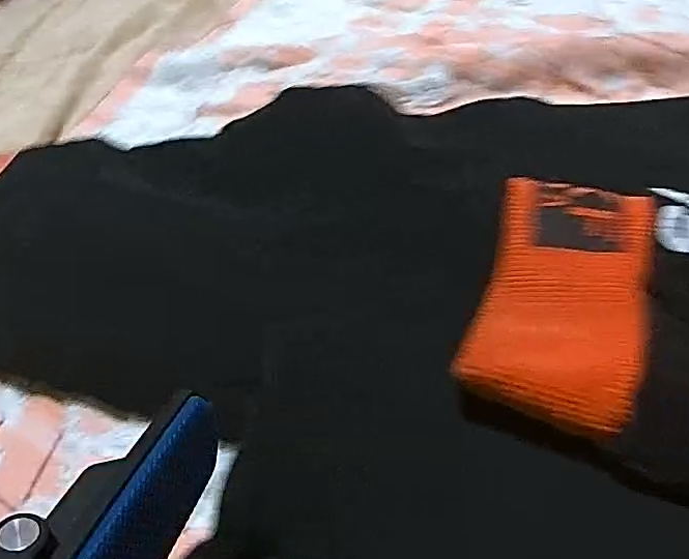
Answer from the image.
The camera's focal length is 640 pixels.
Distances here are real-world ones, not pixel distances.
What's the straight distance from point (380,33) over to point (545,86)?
About 0.115 m.
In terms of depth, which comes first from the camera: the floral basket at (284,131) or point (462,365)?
I can't tell, because I don't see any floral basket.
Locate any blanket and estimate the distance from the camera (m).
(581,41), 0.271 m
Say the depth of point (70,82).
About 0.380 m.
